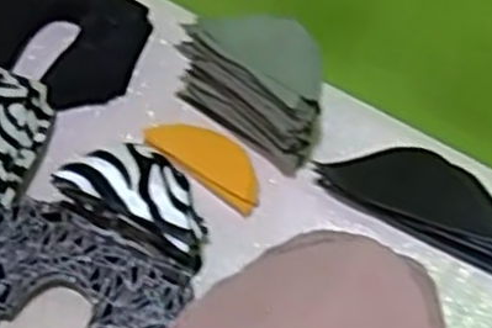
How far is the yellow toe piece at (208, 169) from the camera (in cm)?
69.5
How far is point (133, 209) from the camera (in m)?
0.622
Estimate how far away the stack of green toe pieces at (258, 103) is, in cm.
68.6
